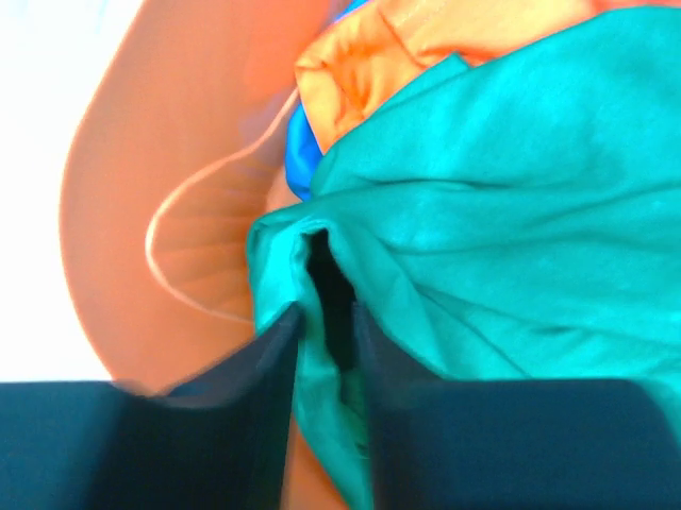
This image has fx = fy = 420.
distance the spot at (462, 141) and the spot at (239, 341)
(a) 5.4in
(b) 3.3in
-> a
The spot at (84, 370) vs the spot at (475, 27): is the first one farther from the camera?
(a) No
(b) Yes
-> b
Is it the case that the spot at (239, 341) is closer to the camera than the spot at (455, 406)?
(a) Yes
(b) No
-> b
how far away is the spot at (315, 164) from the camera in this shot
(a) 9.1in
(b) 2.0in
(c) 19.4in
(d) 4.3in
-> a
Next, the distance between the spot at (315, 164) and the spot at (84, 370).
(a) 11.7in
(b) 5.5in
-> a
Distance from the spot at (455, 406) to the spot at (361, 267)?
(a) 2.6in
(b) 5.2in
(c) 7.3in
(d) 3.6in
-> b
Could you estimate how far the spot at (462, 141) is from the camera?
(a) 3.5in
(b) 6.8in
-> b
